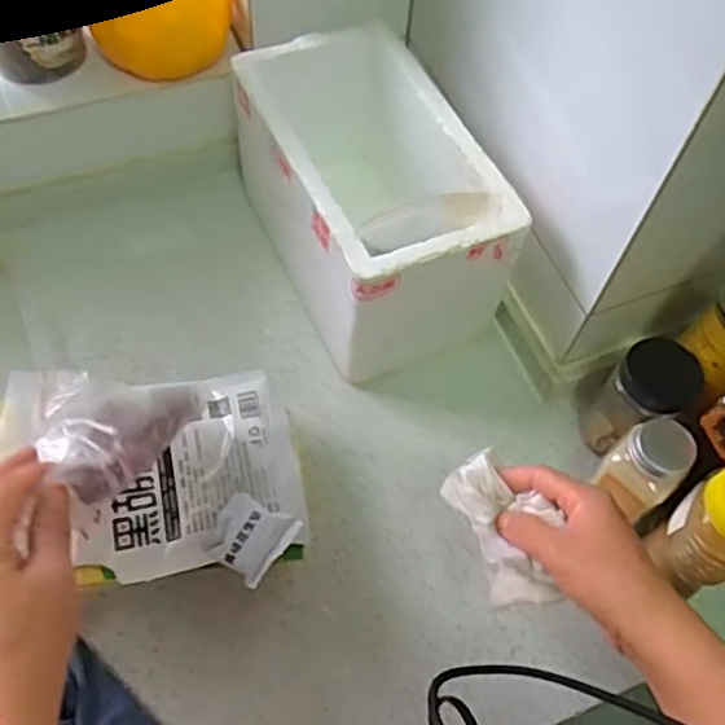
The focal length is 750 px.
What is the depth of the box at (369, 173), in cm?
66.4
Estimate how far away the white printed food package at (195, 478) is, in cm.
54.3
